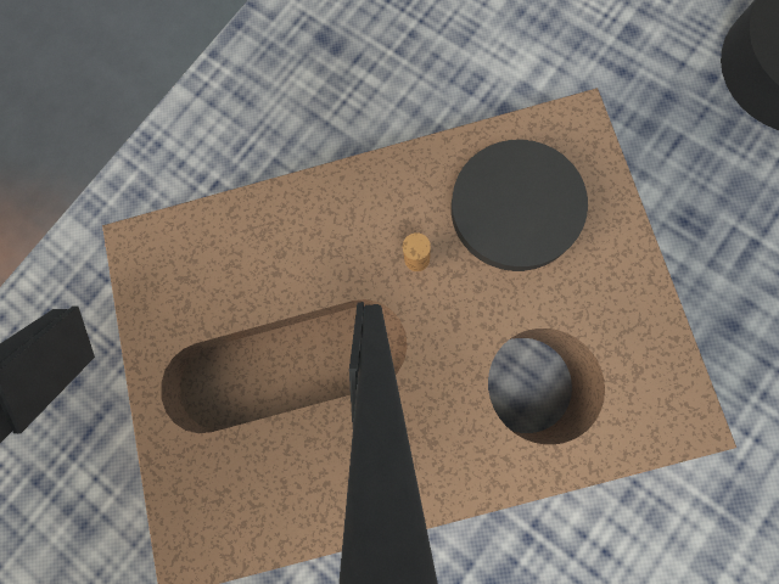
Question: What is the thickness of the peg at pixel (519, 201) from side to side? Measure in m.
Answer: 0.04 m

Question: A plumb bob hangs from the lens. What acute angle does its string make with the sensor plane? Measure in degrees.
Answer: 79°

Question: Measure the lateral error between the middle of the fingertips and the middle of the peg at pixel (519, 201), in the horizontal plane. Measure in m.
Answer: 0.09 m

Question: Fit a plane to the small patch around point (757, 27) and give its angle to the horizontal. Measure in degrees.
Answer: 0°

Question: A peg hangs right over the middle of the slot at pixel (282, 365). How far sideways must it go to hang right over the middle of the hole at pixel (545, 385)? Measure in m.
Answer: 0.09 m

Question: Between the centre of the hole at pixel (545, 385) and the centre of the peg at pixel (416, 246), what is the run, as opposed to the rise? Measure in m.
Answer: 0.06 m

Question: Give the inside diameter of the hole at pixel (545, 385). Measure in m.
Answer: 0.04 m

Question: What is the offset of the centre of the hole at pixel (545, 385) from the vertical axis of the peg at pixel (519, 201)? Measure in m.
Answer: 0.06 m

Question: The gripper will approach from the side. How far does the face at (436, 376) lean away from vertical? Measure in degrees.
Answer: 90°

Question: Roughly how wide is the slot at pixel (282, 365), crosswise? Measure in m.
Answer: 0.03 m

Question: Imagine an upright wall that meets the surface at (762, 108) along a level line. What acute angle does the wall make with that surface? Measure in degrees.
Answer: 0°

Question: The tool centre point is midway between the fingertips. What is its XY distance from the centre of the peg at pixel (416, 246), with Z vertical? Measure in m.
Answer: 0.05 m

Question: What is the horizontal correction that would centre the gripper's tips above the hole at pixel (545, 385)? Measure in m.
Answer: 0.09 m

